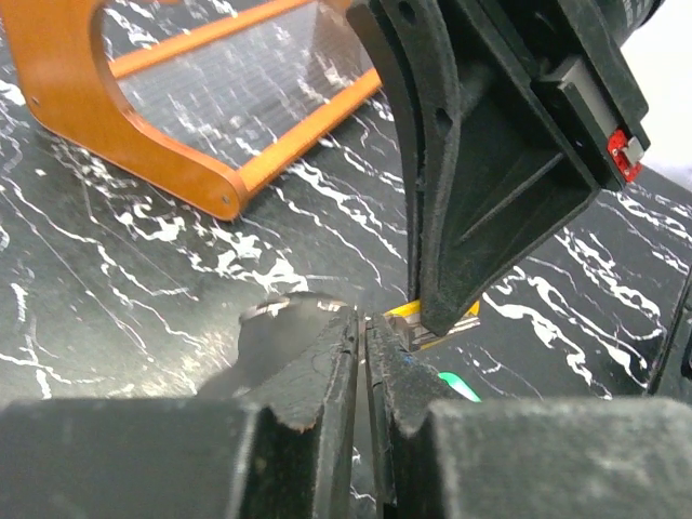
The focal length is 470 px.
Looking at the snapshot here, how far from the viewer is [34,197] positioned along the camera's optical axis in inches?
12.59

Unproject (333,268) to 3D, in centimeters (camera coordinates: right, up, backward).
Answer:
(-0.8, -0.7, -33.6)

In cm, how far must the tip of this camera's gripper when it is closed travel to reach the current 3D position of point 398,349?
4.3

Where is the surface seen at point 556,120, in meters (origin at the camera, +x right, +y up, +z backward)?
(0.067, 0.044, -0.146)

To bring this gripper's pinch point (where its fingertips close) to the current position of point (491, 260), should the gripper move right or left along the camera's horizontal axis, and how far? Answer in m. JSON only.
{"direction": "right", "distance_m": 0.050}

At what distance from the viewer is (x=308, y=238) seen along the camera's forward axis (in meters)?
0.351

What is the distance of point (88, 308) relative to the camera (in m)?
0.272

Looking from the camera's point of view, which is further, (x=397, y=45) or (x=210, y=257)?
(x=210, y=257)

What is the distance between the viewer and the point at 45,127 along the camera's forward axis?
1.199ft

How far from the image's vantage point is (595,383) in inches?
12.45

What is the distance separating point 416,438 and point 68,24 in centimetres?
34.7

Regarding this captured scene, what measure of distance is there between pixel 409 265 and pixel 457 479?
0.497 ft

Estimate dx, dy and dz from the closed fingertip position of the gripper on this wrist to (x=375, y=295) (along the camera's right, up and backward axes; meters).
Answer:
(0.016, -0.006, -0.178)

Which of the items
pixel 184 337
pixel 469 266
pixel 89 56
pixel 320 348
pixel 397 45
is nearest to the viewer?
pixel 320 348

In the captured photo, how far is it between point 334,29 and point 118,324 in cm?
51.5

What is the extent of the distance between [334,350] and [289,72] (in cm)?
47.4

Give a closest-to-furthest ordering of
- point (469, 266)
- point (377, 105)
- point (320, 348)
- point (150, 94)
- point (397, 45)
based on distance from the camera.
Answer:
1. point (320, 348)
2. point (397, 45)
3. point (469, 266)
4. point (150, 94)
5. point (377, 105)

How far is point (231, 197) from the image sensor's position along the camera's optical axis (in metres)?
0.324

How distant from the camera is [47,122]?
0.363m

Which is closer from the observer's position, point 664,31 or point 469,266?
point 469,266

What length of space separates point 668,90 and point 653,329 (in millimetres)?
368

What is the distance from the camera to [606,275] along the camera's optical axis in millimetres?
403

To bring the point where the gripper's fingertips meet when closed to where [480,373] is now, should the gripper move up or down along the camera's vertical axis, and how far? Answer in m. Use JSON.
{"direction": "down", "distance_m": 0.056}

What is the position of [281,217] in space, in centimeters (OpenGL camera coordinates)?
(-4.8, 3.2, -36.0)

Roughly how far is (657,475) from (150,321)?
28.0 centimetres

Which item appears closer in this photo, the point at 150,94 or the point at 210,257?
the point at 210,257

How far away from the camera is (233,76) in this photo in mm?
485
